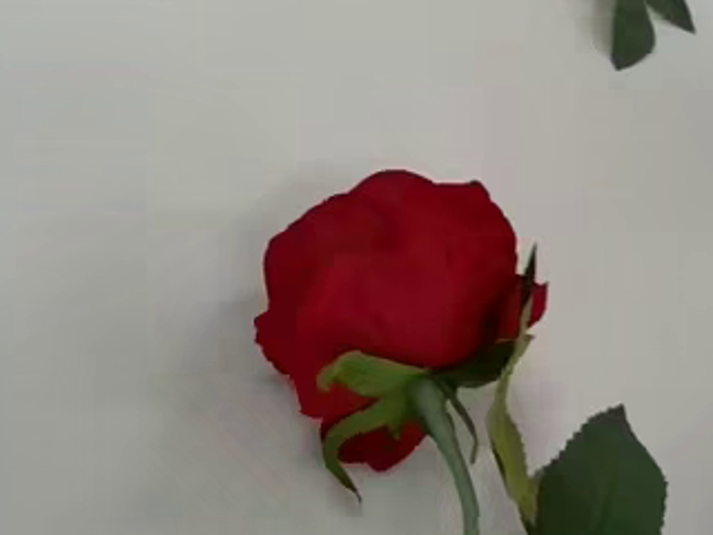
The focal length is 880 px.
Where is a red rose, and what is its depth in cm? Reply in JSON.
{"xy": [408, 268], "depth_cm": 24.2}
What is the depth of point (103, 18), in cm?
33.8
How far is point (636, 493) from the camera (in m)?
0.23
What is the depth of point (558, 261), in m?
0.37
